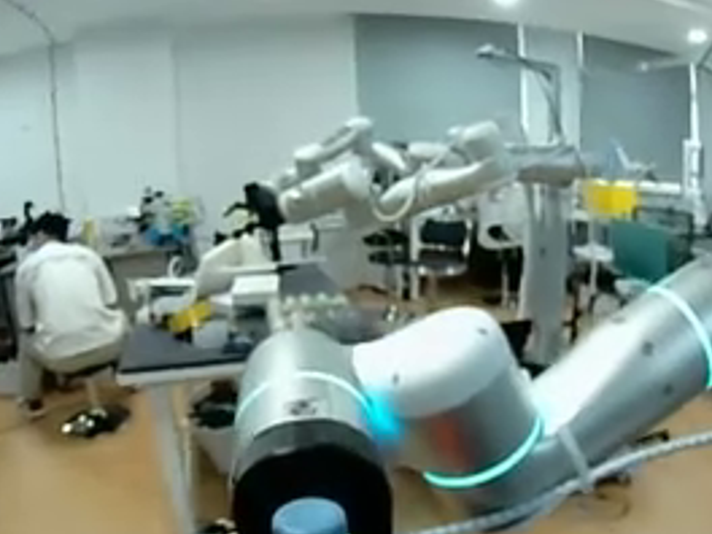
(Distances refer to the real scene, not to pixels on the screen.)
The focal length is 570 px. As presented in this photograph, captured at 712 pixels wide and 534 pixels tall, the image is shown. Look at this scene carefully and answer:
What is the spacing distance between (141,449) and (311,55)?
145.00 inches

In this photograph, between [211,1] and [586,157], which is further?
[211,1]

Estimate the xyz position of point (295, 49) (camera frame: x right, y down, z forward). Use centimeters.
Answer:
(-50.5, -192.3, 477.2)

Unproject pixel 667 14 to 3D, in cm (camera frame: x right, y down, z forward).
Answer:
(269.5, -228.5, 412.5)

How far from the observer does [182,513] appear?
1.53 m

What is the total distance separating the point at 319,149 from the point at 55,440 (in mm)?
1863

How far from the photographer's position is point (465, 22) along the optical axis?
5144 millimetres

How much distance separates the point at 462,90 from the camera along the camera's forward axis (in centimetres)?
526.7

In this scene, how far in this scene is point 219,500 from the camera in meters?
1.98

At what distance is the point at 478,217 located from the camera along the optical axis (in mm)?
4580

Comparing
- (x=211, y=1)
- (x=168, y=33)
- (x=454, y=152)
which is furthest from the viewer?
(x=168, y=33)

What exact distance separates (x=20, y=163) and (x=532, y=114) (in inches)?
191.00

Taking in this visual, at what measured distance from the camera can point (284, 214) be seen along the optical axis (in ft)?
4.95

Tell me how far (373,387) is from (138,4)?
427.3 cm

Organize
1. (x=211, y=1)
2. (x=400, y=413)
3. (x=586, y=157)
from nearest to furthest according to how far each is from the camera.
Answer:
1. (x=400, y=413)
2. (x=586, y=157)
3. (x=211, y=1)

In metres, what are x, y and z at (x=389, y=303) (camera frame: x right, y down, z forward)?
(0.273, 0.293, 4.623)

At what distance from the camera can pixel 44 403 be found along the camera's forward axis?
2.87 m

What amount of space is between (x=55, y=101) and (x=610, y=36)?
17.811 ft

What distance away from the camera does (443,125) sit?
5259 mm

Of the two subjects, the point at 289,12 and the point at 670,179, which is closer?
the point at 289,12

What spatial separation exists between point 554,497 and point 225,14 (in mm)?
4842

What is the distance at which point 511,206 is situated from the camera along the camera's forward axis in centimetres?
466.0

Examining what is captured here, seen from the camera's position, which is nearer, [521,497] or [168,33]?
[521,497]
